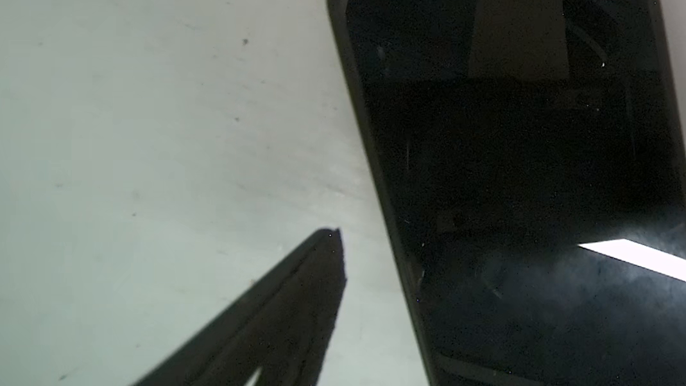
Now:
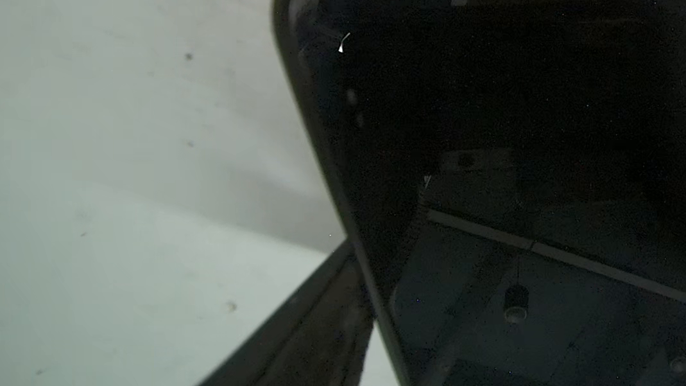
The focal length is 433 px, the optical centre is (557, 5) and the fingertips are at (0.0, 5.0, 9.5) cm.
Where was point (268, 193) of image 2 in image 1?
[294, 165]
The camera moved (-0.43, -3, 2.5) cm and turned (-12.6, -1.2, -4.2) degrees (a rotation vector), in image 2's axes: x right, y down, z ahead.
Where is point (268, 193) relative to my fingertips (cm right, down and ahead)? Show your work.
Same point in image 1: (294, 165)
Lens distortion: small
Without the rotation = (294, 165) rotated by (12.6, 1.2, 4.2) degrees = (312, 44)
Parallax in y = 44 − 193 = -149 px
Pixels from centre = 44 − 5 = 39 px
Depth = (focal length × move down − pixels from centre × move ahead) / parallax = (433 × (-3) − 39 × 2.5) / (-149) = (-1299 − 97.5) / (-149) = -1396.5 / (-149) = 9.4 cm
Right of the camera ≈ -6.3 cm
Down from the camera ≈ 3.8 cm
Offset = (right, down, depth) − fingertips = (-6.3, 3.8, 9.4) − (0.0, 5.0, 9.5) = (-6.3, -1.2, -0.1) cm
If I closed now, would that point be between the fingertips? no
